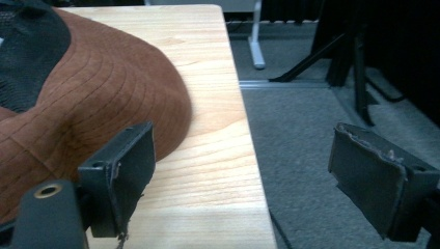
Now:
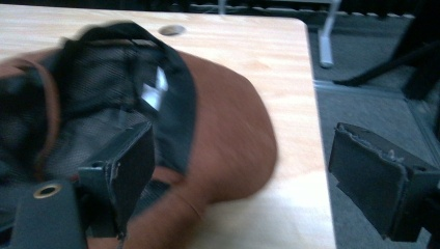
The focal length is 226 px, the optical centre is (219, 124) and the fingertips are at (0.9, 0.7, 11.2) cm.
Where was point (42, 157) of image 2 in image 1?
out of view
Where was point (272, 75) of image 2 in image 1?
[187, 47]
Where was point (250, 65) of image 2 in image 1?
[164, 42]
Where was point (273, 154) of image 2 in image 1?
[185, 108]
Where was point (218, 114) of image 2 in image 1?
[101, 60]
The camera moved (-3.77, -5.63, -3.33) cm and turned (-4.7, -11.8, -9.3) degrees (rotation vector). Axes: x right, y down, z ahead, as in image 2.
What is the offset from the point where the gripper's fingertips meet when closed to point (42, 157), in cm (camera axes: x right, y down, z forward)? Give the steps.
Match in image 1: out of view, so can't triangulate
Depth ~ 22.5 cm
Right of the camera ~ -17.9 cm
Down from the camera ~ 3.3 cm
Offset = (right, down, depth) - fingertips = (-17.9, 3.3, 22.5) - (0.9, 0.7, 11.2) = (-18.8, 2.6, 11.3) cm
Between the fingers? no
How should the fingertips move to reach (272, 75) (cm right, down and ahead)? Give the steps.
Match in image 1: (187, 47)
Lens distortion: small
With the camera's turn undone = (187, 47) rotated by (4.7, 11.8, 9.3) degrees = (248, 25)
Shift in y = 25 - 75 = -50 px
Pixels from centre = 25 - 124 = -99 px
Depth = (focal length * move down - pixels from centre * move ahead) / shift = (226 * (-5.63) - (-99) * (-3.33)) / (-50) = (-1272.38 - 329.67) / (-50) = -1602.05 / (-50) = 32.0 cm
Right of the camera = (x - centre x) * depth / focal length = (272 - 219) * 32.0 / 226 = 7.5 cm
Down from the camera = (y - centre y) * depth / focal length = (75 - 124) * 32.0 / 226 = -6.9 cm
Offset = (right, down, depth) - fingertips = (7.5, -6.9, 32.0) - (0.9, 0.7, 11.2) = (6.6, -7.6, 20.8) cm
Between the fingers? no
